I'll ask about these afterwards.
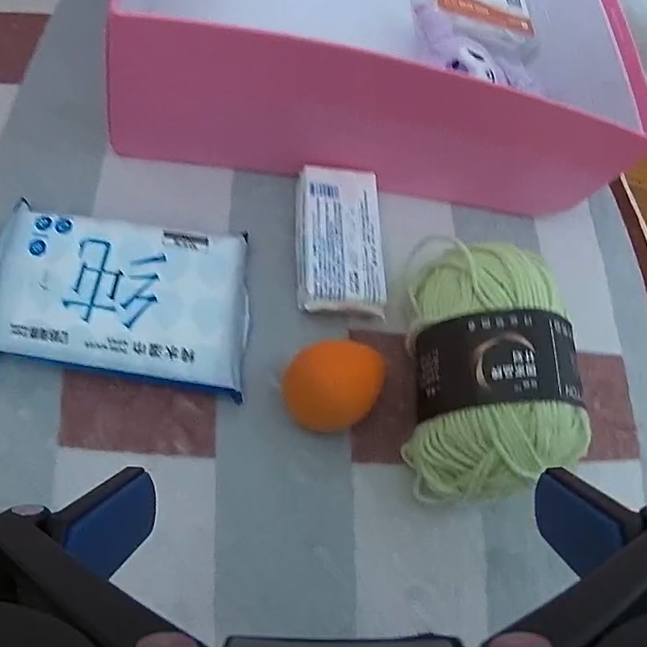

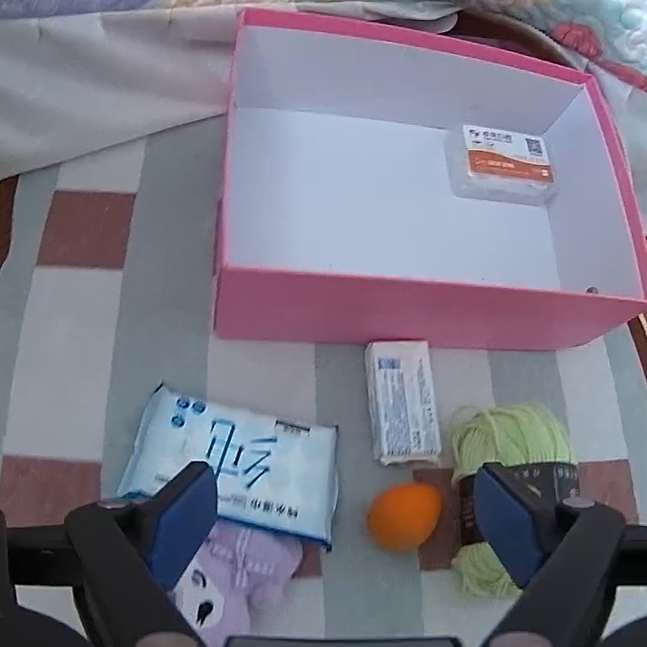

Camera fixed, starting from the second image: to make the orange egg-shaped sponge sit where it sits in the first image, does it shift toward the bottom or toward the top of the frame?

toward the top

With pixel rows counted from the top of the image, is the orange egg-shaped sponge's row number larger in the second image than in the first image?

yes

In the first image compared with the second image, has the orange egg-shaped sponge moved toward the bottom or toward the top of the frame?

toward the top

